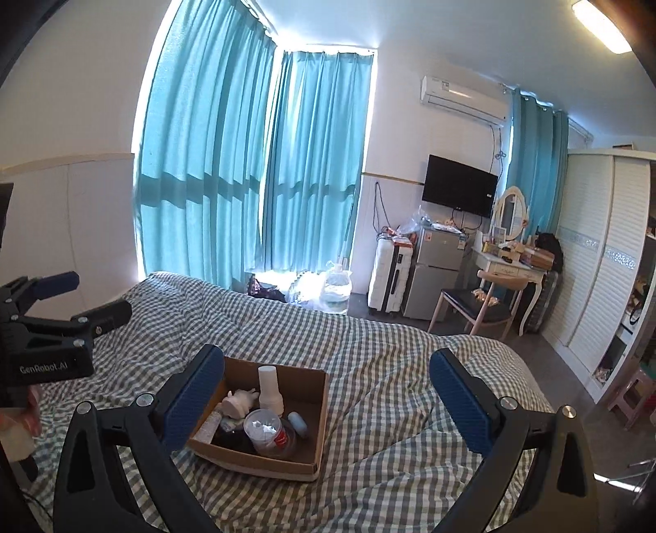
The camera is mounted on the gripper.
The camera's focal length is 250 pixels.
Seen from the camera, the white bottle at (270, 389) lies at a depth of 1.3 feet.
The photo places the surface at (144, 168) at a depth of 2.8 feet.
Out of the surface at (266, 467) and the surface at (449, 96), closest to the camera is the surface at (266, 467).
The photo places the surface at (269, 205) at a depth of 7.8 feet.
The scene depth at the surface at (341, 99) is 6.6 feet.
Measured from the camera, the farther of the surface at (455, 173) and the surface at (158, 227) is the surface at (455, 173).
